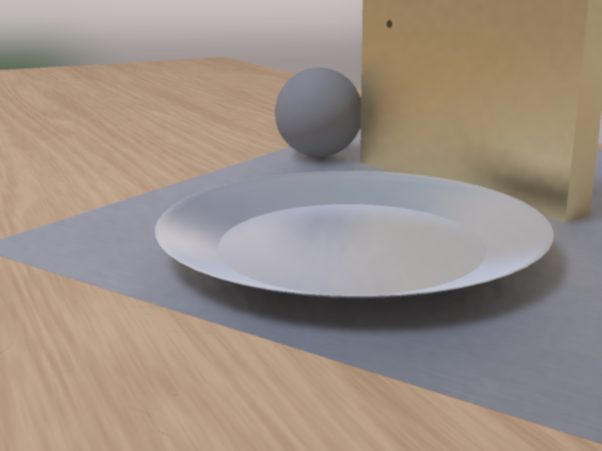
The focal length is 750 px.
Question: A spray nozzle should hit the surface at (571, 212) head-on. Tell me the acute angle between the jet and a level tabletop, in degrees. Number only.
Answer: 0

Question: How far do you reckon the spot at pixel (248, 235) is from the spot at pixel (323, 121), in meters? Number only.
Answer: 0.168

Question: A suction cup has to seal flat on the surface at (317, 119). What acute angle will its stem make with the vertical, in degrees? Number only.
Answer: 90

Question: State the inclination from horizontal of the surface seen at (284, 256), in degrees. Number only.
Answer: 0

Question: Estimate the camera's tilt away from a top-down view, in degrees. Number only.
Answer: 72

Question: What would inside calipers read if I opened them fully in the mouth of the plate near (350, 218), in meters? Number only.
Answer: 0.192

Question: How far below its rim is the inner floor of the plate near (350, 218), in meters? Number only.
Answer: 0.013

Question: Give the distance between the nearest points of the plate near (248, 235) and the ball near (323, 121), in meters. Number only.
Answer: 0.076

